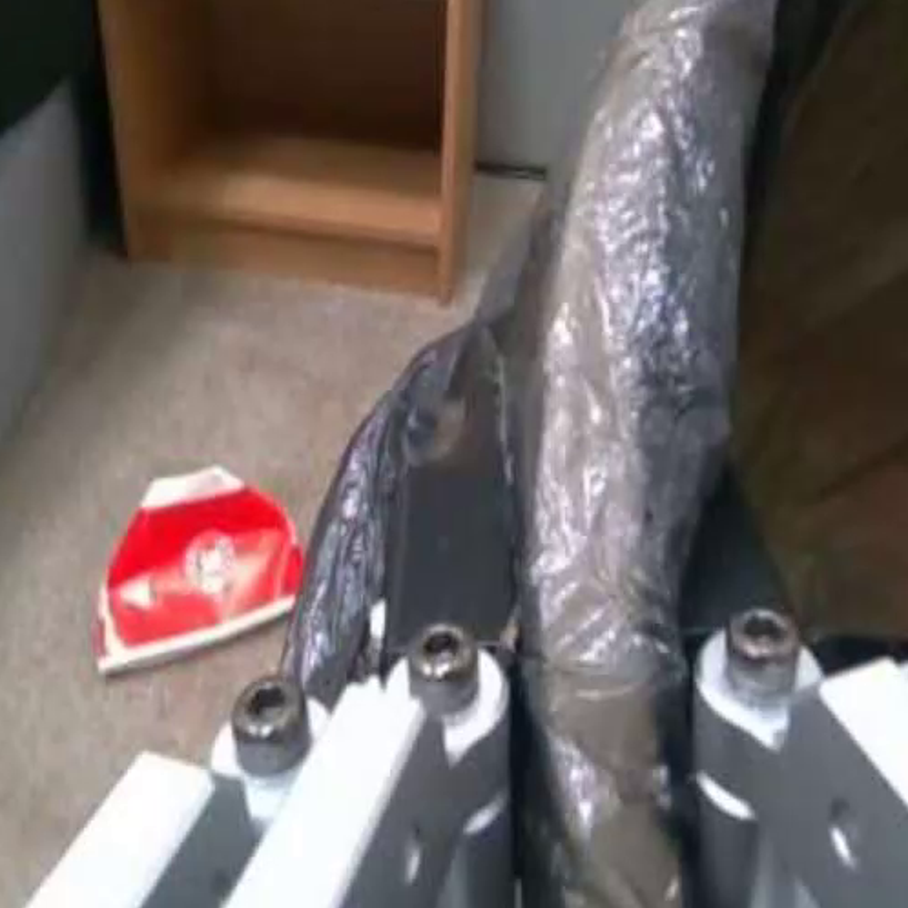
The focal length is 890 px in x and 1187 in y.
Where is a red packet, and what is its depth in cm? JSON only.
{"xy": [206, 562], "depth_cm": 68.9}
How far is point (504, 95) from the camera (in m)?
1.283
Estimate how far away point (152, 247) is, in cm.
107.5
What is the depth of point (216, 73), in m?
1.250
